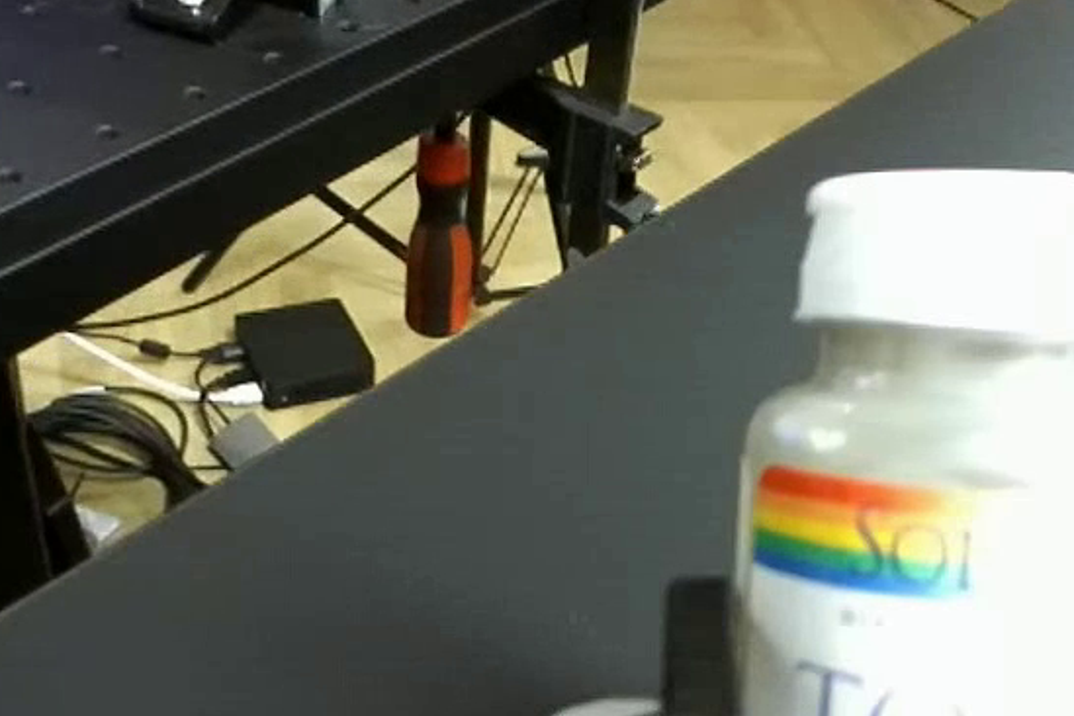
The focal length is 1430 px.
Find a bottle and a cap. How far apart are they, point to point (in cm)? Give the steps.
Bottle: at (973, 493), depth ≈ 14.0 cm
Cap: at (955, 249), depth ≈ 14.2 cm
Offset across the image ≈ 2.4 cm
Depth offset = 14.2 - 14.0 = 0.2 cm
Total distance = sqrt(offset across the image^2 + depth offset^2) = sqrt(2.4^2 + 0.2^2) = 2.4 cm
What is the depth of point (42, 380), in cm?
131.8
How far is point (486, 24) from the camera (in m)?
0.460
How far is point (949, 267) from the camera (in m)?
0.142
